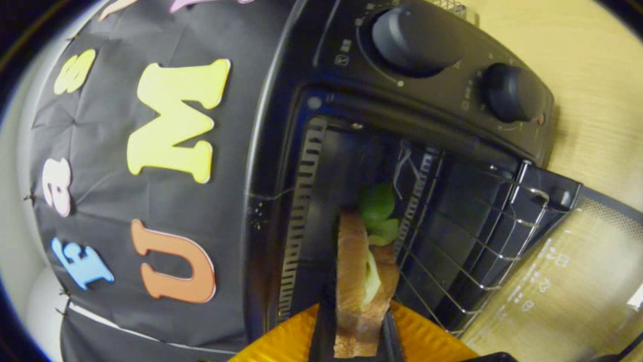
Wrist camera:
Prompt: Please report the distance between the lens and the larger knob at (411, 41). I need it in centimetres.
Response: About 7.7 cm

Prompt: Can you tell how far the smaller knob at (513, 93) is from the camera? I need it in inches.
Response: About 3.2 in

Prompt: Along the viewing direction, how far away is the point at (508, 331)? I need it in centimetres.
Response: About 10.5 cm

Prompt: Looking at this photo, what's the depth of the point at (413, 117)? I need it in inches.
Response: About 4.0 in

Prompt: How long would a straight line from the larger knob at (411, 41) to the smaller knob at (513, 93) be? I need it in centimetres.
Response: About 5.8 cm

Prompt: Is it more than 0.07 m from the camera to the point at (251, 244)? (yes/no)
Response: Yes

